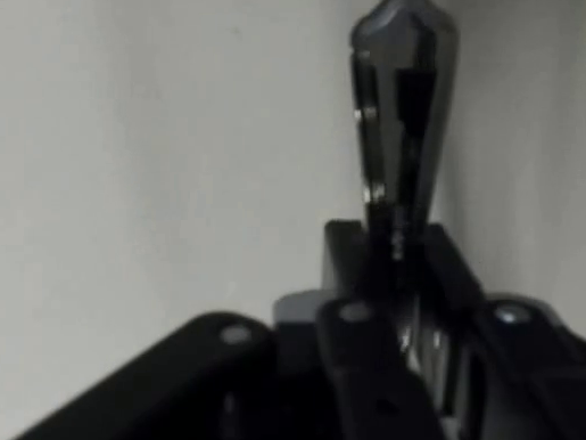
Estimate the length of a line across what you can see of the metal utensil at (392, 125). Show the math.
Physical size: about 1.6 cm
Endpoints: (357, 125), (445, 125)
Size in pixels = 445 - 357 = 88 px
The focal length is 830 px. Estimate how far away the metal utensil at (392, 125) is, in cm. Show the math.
Distance from the camera = focal length * physical size / size in pixels = 830 * 1.6 / 88 = 15.1 cm
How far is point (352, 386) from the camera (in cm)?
10.1
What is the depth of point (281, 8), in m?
0.23
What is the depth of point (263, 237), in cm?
23.9
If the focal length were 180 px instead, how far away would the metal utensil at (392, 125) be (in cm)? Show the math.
Distance from the camera = focal length * physical size / size in pixels = 180 * 1.6 / 88 = 3.3 cm
